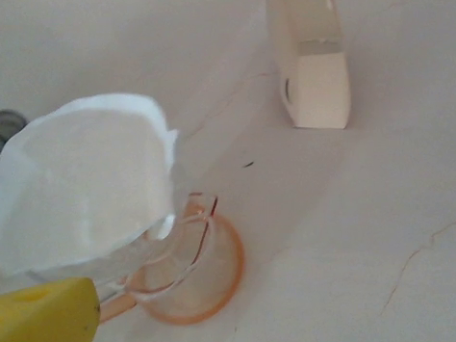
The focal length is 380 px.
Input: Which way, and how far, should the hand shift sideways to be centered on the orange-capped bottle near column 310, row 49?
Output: For the orange-capped bottle near column 310, row 49: 3.0 centimetres right.
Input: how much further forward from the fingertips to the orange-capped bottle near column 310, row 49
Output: Roughly 37.4 centimetres.
